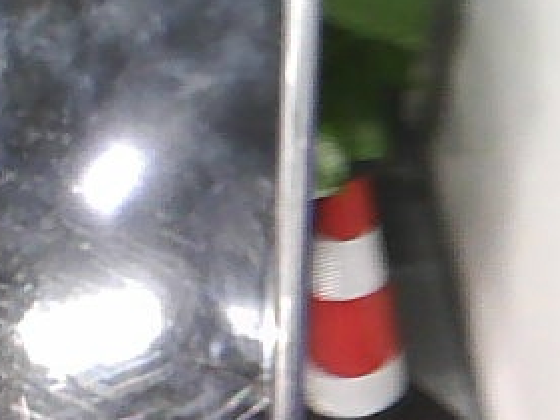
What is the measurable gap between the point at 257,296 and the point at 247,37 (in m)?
0.040

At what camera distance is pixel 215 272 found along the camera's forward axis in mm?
157

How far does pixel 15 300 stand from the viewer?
159mm

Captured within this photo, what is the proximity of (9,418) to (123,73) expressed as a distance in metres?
0.059

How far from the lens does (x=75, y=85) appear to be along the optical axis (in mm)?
156

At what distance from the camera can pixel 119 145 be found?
0.156 meters

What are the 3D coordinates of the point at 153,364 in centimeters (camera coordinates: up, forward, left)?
(-2.5, 15.9, 2.0)

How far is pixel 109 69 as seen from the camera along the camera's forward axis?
0.155 m

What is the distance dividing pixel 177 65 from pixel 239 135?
0.047ft

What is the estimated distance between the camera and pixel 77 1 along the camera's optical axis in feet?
0.514

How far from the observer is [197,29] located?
154mm

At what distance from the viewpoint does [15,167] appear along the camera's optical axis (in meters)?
0.158

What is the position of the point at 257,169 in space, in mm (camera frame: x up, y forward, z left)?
(6, 154, 3)

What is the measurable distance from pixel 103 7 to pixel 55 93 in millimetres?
15

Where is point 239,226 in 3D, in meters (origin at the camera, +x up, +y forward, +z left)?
(-0.003, 0.156, 0.006)

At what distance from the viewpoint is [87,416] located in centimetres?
16.0

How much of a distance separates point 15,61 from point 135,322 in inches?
1.79
